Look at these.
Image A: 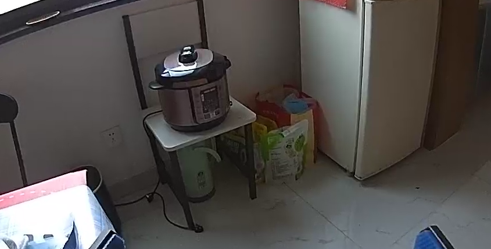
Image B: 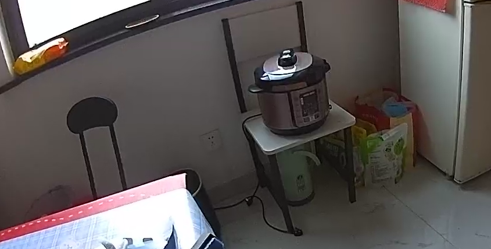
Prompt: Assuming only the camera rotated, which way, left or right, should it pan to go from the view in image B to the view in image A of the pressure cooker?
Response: Right

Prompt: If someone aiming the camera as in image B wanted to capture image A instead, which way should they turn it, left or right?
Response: Right

